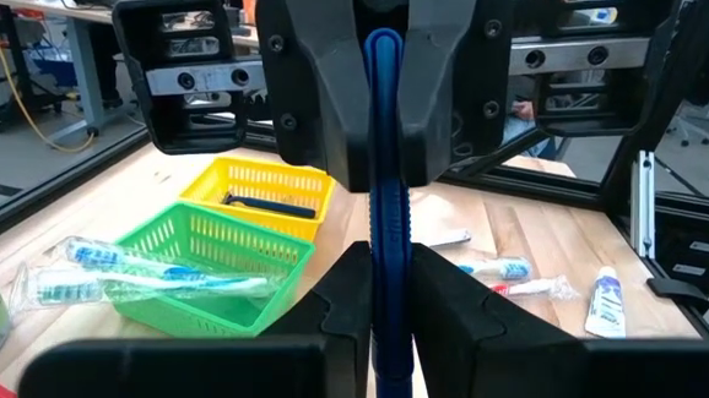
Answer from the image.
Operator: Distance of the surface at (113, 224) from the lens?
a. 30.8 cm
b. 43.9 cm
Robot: b
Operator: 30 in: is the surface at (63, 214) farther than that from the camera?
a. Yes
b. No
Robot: b
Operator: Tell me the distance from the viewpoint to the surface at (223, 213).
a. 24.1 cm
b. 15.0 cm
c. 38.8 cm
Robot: c
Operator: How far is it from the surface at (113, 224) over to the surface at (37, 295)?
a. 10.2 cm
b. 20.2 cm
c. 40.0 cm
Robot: b
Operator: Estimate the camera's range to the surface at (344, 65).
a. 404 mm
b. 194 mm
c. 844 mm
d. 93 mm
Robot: d
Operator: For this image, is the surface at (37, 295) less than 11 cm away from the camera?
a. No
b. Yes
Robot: a
